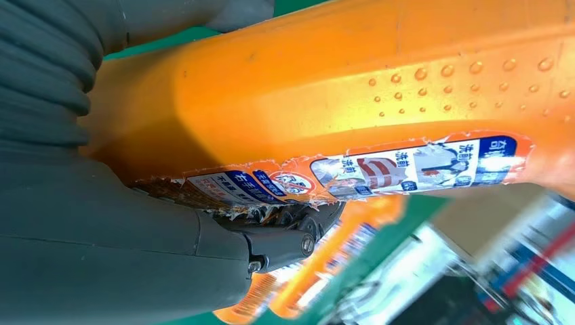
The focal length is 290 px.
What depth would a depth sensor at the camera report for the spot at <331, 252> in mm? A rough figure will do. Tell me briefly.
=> Roughly 396 millimetres from the viewpoint.
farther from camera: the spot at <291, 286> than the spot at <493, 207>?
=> no
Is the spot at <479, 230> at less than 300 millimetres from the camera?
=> no
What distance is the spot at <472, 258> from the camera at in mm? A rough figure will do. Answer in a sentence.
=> It's 618 millimetres away.
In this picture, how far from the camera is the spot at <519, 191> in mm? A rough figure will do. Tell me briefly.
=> 609 millimetres, roughly.
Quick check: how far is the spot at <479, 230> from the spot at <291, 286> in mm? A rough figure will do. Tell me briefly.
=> Best guess: 466 millimetres.
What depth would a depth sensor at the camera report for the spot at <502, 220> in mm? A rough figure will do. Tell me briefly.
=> Roughly 609 millimetres from the viewpoint.
